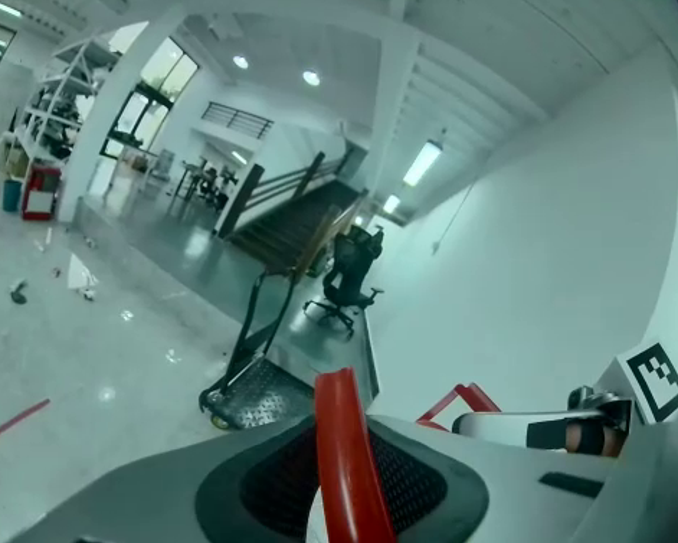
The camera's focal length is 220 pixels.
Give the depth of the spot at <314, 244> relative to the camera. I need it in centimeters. 319.0 cm
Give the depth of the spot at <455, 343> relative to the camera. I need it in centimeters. 105.1 cm
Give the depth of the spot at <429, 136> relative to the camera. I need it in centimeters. 258.9 cm
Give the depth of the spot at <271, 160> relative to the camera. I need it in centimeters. 356.2 cm
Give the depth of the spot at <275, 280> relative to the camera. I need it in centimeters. 286.6 cm
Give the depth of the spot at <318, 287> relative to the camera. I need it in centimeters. 381.3 cm
